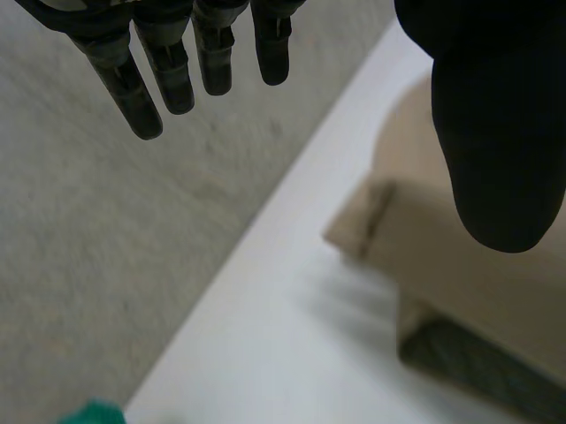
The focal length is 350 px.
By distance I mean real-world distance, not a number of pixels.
Q: Can you estimate how far the point at x=30, y=263 is from the point at x=134, y=176? No need to be exact.
A: Estimated: 8 inches.
Q: Can you estimate how far the point at x=189, y=304 is from the point at x=260, y=138? No need to be exact.
A: Estimated: 13 inches.
Q: Can you estimate how far the point at x=59, y=34 is from the point at x=239, y=117? No need to be exact.
A: Estimated: 12 inches.
Q: Please tell me the depth of the point at x=260, y=138 as seen from the camera. No need to be exact.
A: It's 26 inches away.
Q: The point at x=239, y=117 — depth? No need to be exact.
A: 26 inches or so.
Q: In this picture, how far from the camera is the point at x=30, y=263? No need to be exact.
A: That's 21 inches.
Q: In this image, which is closer: the point at x=189, y=304 or the point at x=72, y=133?
A: The point at x=72, y=133 is nearer.
Q: Find out if the point at x=134, y=176 is farther than 45 inches from the camera
Answer yes or no.
A: no
